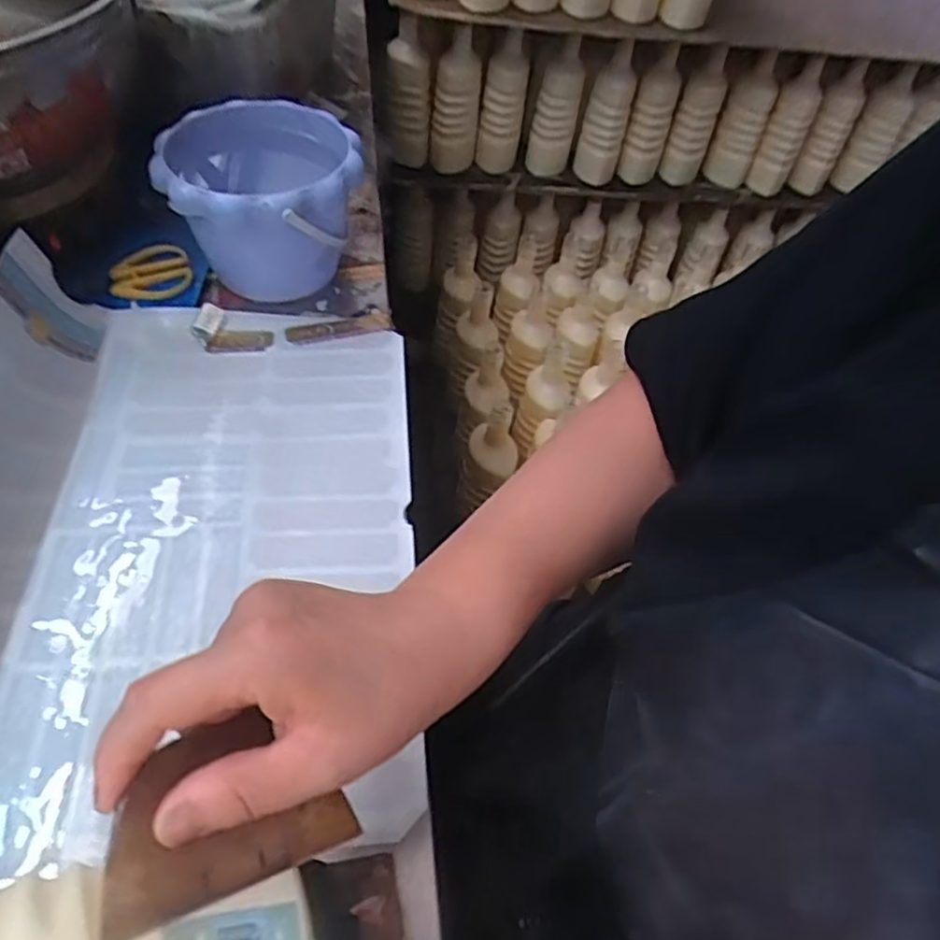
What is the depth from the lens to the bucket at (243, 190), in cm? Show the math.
Opposite edges: (148, 175), (363, 175)
True size across the line of sight ≈ 17.9 cm
Size in the image = 363 - 148 = 215 px
Focal length ≈ 700 px
Depth = focal length × true size / size in the image = 700 × 17.9 / 215 = 58.3 cm
